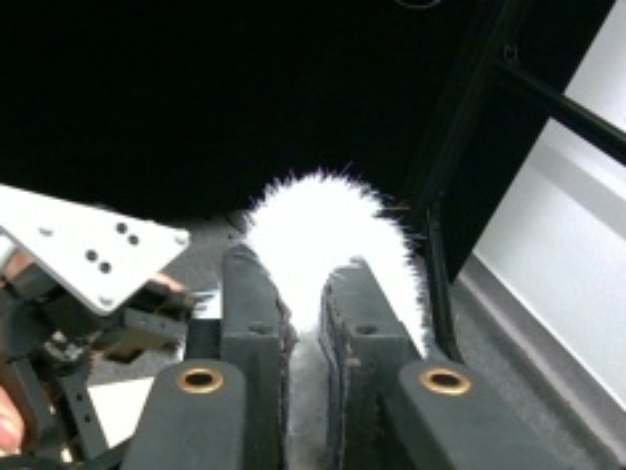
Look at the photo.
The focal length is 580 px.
Query: I want to know how far point column 285, row 73 is from the camera.
Result: ~1.45 m
Query: How far off is point column 128, row 402 from whoever took this picture?
Result: ~0.55 m
Query: I'd like to know which is nearer the camera: point column 91, row 136 or point column 539, row 195.
Result: Point column 91, row 136
Query: depth of point column 582, row 410
Result: ~1.51 m
Query: Any idea how far point column 128, row 402 is from point column 582, row 410?
Result: ~1.30 m
Query: Could you estimate how far point column 489, row 78 is from the camera?
Result: ~1.35 m
Query: Tell me how far it is between point column 582, row 70 and point column 91, row 136.
Result: ~1.19 m
Query: Along the viewing direction, how far away is point column 582, row 70?
Result: ~1.48 m
